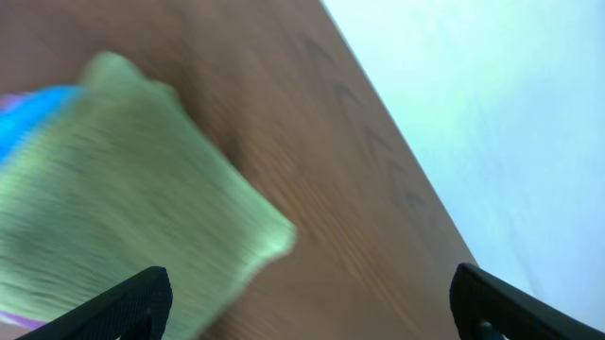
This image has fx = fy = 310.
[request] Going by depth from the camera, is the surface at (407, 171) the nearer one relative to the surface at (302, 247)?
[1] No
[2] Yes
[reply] [1] No
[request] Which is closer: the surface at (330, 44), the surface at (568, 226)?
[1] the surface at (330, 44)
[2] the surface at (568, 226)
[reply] [1] the surface at (330, 44)
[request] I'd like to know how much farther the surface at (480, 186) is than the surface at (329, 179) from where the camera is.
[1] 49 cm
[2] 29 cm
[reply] [2] 29 cm
